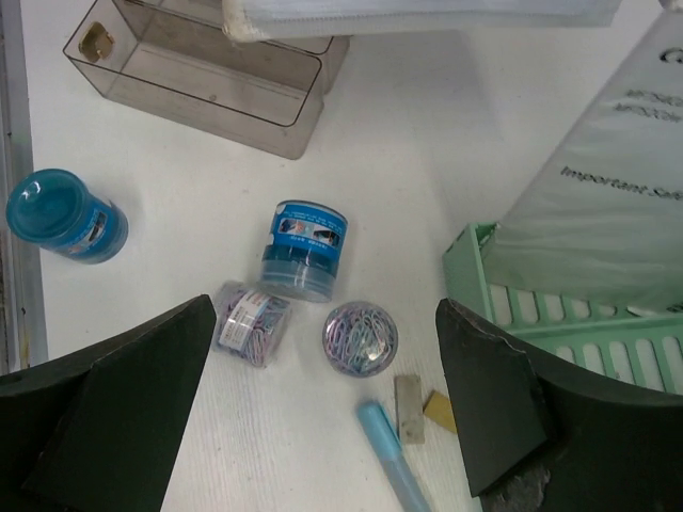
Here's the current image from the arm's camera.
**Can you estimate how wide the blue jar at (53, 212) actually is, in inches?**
2.4 in

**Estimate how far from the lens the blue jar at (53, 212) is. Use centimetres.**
33.3 cm

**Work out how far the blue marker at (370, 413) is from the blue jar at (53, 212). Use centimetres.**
30.2 cm

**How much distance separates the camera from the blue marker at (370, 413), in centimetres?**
33.6 cm

